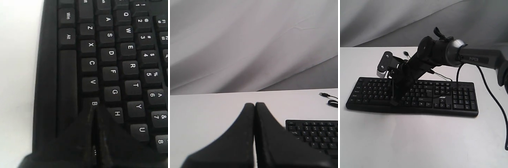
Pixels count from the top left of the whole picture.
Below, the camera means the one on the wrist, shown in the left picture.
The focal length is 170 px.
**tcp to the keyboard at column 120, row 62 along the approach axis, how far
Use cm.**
5

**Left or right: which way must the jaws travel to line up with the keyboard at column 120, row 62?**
right

